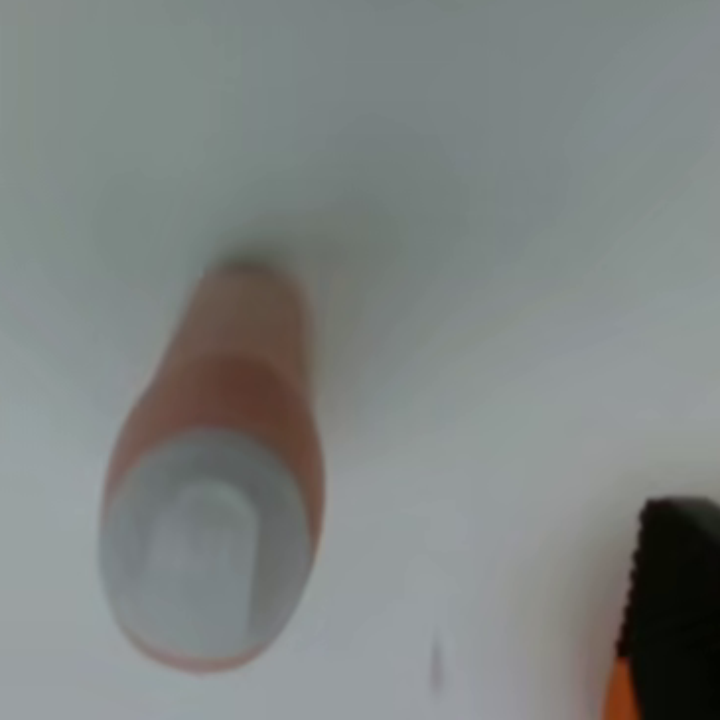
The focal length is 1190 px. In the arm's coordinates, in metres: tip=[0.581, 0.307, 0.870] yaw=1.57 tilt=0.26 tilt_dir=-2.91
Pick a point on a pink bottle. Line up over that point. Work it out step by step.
Pink bottle: pixel (214, 486)
Where the gripper would land: (257, 372)
Error right in the picture: about -0.005 m
Error up in the picture: about -0.008 m
Picture right, in the arm's axes = (cos(yaw), sin(yaw)) = (cos(1.57), sin(1.57)) = (0.001, 1.000)
Picture up, in the arm's axes = (-sin(yaw), cos(yaw)) = (-1.000, 0.001)
Move = error right * picture right + error up * picture up = -0.005 * (0.001, 1.000) + (-0.008) * (-1.000, 0.001) = (0.008, -0.005) m
Goal = tip + move = (0.581, 0.307) + (0.008, -0.005) = (0.589, 0.302) m
Distance to move = sqrt(0.008^2 + (-0.005)^2) = 0.009 m
Already lined up (within 0.02 m)? 0.009 < 0.02, so yes
